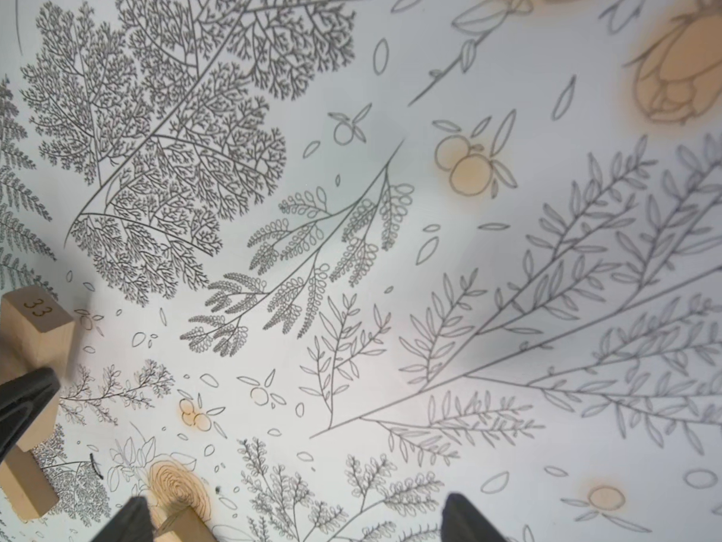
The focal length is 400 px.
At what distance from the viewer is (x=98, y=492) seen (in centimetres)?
20.9

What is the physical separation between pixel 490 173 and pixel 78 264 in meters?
0.17

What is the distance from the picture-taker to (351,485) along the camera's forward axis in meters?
0.15

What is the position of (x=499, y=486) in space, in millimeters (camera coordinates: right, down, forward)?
(44, 66, 139)

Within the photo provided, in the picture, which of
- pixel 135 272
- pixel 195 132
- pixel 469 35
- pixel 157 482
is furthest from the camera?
pixel 157 482

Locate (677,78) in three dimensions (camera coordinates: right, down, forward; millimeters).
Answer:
(66, -38, 100)

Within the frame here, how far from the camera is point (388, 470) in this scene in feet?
0.49

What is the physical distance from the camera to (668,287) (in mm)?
112

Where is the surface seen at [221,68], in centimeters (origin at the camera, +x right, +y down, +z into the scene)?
(-4.4, -5.9, 12.2)

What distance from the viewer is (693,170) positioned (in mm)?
104

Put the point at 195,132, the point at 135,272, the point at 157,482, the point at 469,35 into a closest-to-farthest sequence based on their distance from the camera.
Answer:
the point at 469,35, the point at 195,132, the point at 135,272, the point at 157,482

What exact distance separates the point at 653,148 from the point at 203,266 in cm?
13.3

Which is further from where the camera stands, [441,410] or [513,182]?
[441,410]

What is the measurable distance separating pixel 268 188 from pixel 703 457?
13.9cm

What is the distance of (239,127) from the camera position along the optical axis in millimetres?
126

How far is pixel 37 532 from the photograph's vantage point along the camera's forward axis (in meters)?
0.25

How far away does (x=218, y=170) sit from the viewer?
0.13 m

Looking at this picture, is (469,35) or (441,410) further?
(441,410)

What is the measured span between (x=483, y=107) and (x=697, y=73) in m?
0.04

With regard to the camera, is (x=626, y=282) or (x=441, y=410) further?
(x=441, y=410)

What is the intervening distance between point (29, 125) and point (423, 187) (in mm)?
161

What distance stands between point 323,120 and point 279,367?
0.08 meters

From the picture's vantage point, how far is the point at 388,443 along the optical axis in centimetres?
14.5
